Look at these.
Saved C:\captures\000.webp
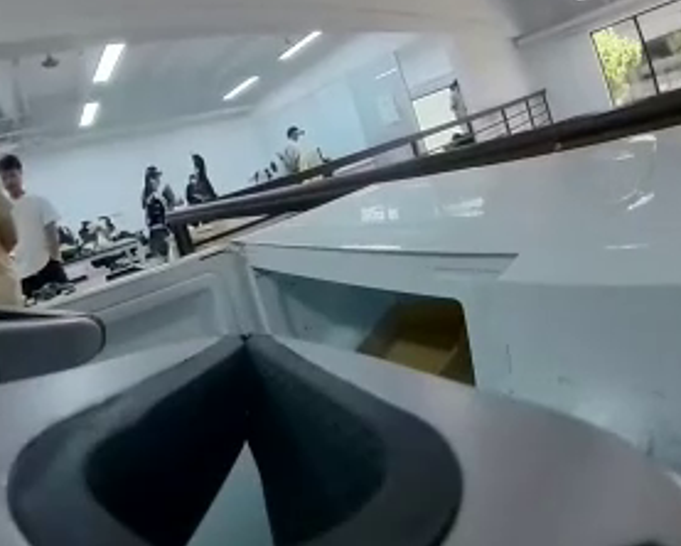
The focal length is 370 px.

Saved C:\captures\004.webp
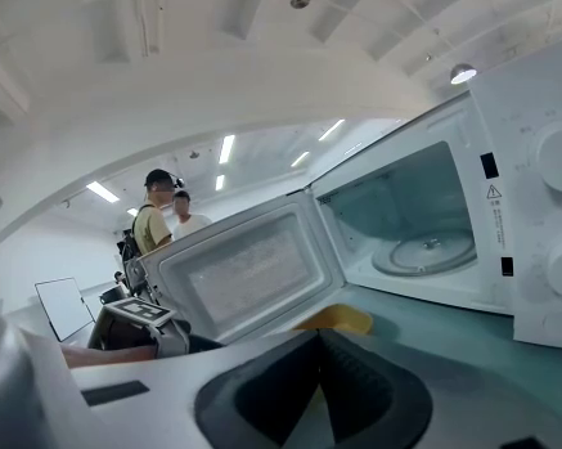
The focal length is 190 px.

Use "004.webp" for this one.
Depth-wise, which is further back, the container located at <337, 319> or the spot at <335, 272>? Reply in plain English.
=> That would be the spot at <335, 272>.
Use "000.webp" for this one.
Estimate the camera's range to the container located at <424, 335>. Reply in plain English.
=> It's about 51 centimeters away.
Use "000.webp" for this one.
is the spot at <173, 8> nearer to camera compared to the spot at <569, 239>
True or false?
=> False.
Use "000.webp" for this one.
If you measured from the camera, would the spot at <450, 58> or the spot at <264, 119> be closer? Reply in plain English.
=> Pretty sure it's the spot at <450, 58>.
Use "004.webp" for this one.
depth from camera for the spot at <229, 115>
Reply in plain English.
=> That's 211 centimeters.
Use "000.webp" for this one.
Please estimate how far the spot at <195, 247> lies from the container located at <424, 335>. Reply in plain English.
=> Looks like 176 centimeters.
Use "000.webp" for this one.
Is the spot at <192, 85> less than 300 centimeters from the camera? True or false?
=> False.
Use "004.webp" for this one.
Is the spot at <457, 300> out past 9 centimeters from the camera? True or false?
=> True.
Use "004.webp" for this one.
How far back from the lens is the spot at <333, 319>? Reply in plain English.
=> Roughly 30 centimeters.
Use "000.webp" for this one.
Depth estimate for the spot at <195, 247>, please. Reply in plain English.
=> Estimated at 200 centimeters.
